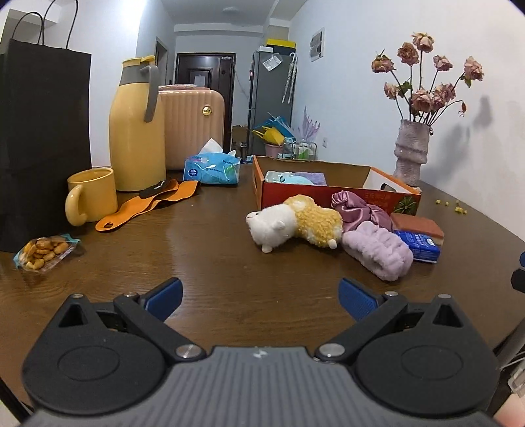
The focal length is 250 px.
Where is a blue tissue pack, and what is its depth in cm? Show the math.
Location: (210, 168)
Edge pixels: (184, 166), (239, 169)
Size in pixels = √((239 - 184)² + (169 - 166)²) = 55 px
Actual size ≈ 13.1 cm
Depth = focal length × actual size / size in pixels = 250 × 13.1 / 55 = 59.5 cm
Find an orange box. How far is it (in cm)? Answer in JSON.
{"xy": [374, 180], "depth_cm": 59.9}
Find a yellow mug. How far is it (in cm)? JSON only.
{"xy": [92, 197], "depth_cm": 34.6}
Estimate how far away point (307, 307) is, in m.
0.239
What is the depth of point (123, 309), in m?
0.076
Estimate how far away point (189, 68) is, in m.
4.061
